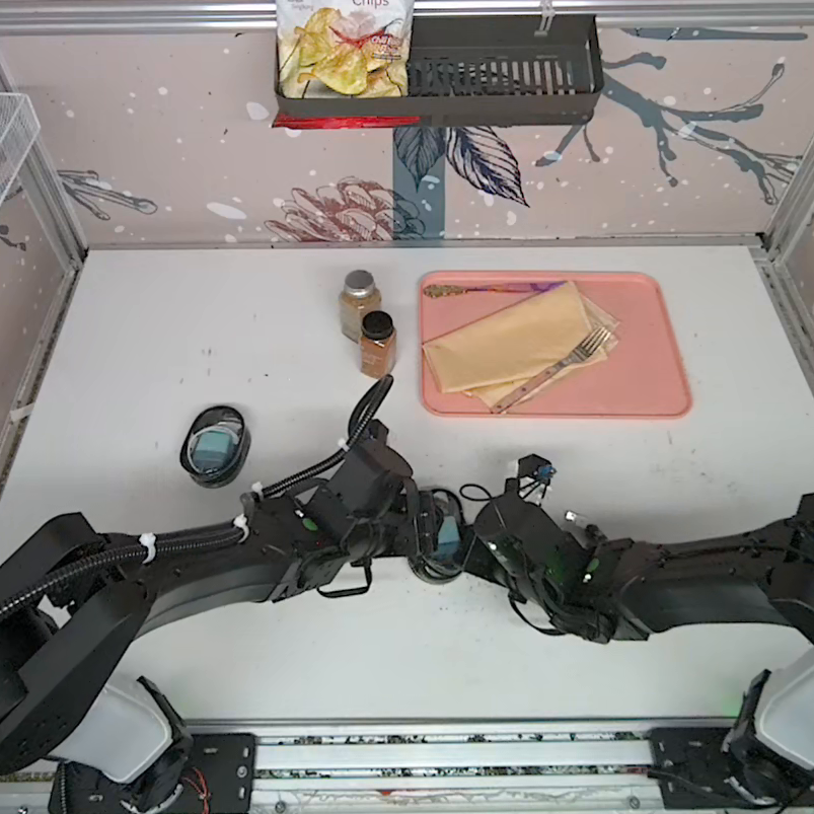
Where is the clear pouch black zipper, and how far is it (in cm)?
(215, 445), 96.2 cm
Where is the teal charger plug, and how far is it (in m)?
(212, 450), 0.957 m
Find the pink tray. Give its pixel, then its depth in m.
(495, 343), 1.092 m
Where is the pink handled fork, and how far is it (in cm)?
(593, 343), 107.6 cm
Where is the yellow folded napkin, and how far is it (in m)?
(498, 343), 1.092 m
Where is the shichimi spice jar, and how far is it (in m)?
(361, 297), 1.038 m
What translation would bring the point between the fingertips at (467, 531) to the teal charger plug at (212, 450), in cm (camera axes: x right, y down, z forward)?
-32.7, -9.0, 4.9
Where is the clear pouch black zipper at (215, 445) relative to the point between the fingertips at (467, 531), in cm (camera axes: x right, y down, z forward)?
-32.4, -9.6, 5.5
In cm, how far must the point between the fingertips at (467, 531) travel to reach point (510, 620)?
11.2
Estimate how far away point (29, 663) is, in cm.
43.5
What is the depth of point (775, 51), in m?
1.011
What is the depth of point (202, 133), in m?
1.111
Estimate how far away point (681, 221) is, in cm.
124.6
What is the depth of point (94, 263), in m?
1.229
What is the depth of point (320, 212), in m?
1.233
